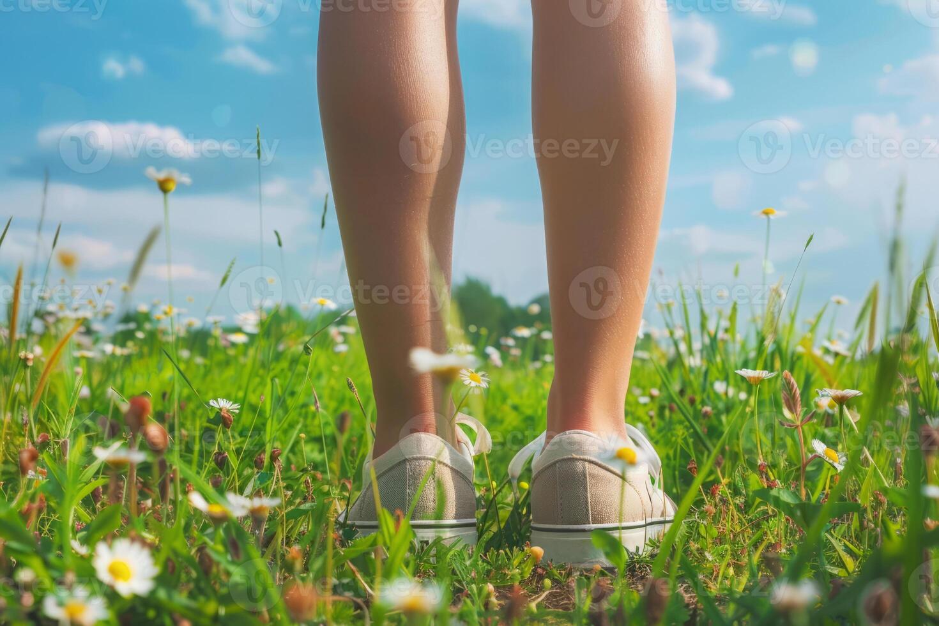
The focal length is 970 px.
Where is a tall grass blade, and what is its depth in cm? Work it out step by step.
Pixel: (53, 363)
Opposite edges: (32, 409), (78, 320)
Span in pixels = sqrt((78 - 32)^2 + (409 - 320)^2) = 100 px
Physical span: about 7.1 cm
Distance from the camera = focal length * physical span / span in pixels = 970 * 7.1 / 100 = 68.9 cm
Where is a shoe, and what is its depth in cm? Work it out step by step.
Pixel: (593, 494)
Opposite edges: (513, 484), (674, 503)
Span in pixels = sqrt((674 - 513)^2 + (503 - 484)^2) = 162 px
Physical span: about 10.5 cm
Distance from the camera = focal length * physical span / span in pixels = 970 * 10.5 / 162 = 62.9 cm
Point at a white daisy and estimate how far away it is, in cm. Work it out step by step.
Pixel: (441, 363)
Opposite edges: (411, 360), (475, 366)
Span in pixels = sqrt((475 - 411)^2 + (366 - 360)^2) = 64 px
Physical span: about 3.0 cm
Distance from the camera = focal length * physical span / span in pixels = 970 * 3.0 / 64 = 45.5 cm
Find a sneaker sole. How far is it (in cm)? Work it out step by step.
Pixel: (583, 542)
Opposite edges: (533, 544), (664, 533)
Span in pixels = sqrt((664 - 533)^2 + (544 - 533)^2) = 131 px
Physical span: about 8.4 cm
Distance from the camera = focal length * physical span / span in pixels = 970 * 8.4 / 131 = 62.2 cm
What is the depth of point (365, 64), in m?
0.624
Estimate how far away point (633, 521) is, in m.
0.635
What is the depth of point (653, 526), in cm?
64.5
